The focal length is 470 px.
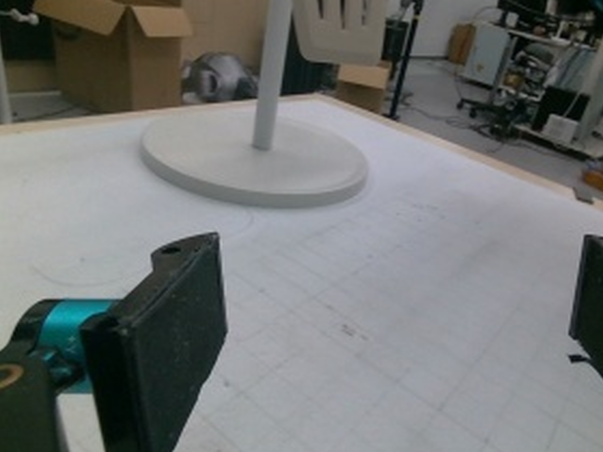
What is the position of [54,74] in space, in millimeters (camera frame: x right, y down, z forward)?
(-1188, -737, 2427)

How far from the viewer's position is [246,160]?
16.39 inches

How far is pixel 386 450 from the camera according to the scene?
192 millimetres

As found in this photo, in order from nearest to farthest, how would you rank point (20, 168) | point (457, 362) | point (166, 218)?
point (457, 362) → point (166, 218) → point (20, 168)

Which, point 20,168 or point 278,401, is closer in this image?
point 278,401

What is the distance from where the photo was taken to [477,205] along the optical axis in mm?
440

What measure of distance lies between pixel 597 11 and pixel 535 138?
3.35 metres

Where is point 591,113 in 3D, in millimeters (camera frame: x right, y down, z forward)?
(2007, -789, 3050)

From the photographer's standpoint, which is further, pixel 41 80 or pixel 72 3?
pixel 41 80

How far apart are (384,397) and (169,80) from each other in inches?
92.35

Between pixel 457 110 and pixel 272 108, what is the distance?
3.46 metres

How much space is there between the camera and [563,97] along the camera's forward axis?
3.07 m

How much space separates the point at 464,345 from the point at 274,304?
0.363 feet

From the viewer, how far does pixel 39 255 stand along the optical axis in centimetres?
28.2

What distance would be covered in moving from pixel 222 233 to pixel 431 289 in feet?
0.48

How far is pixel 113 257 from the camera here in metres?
0.29

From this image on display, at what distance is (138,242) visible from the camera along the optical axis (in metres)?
0.31

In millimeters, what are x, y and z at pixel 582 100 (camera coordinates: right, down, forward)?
(1944, -877, 3053)

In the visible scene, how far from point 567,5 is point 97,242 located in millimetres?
319

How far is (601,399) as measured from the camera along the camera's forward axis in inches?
9.12

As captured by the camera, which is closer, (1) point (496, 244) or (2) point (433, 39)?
(1) point (496, 244)

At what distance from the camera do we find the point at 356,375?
0.23m

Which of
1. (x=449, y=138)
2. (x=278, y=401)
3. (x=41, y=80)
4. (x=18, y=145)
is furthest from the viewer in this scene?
(x=449, y=138)
